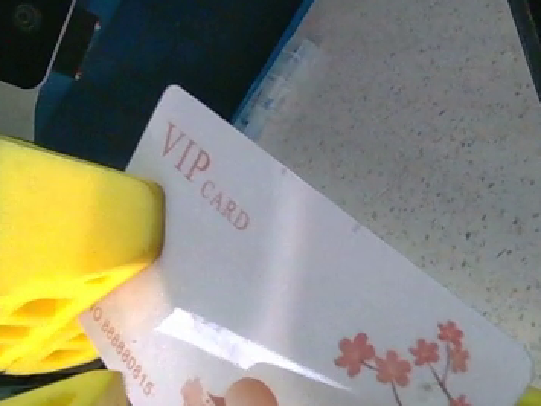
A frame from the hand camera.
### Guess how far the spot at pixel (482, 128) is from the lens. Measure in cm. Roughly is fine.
Depth: 33 centimeters.

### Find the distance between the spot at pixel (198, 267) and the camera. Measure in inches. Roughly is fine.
Somewhere near 4 inches.

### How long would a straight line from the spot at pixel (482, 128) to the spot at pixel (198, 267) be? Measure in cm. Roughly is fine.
Best guess: 27 centimeters.

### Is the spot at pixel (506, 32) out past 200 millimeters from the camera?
Yep.

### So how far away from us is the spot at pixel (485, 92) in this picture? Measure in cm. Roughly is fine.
Roughly 35 centimeters from the viewpoint.

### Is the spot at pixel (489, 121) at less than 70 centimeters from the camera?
Yep.

